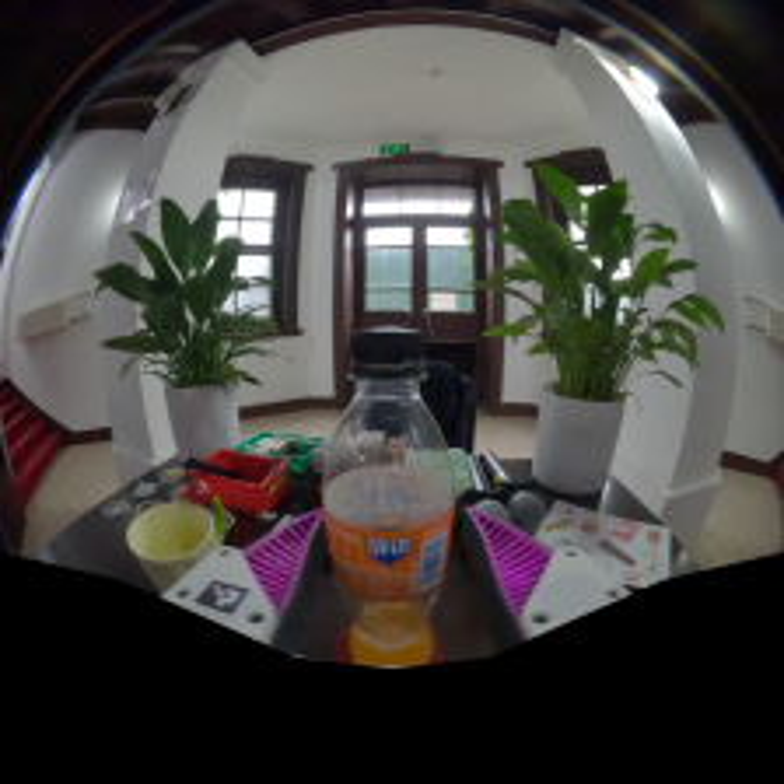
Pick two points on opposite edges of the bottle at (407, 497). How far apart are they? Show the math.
True size ~ 5.4 cm
Edge pixels: (323, 497), (453, 497)
Apparent size = 453 - 323 = 130 px
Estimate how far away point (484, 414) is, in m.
3.318
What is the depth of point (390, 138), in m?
2.651
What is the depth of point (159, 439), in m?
1.033
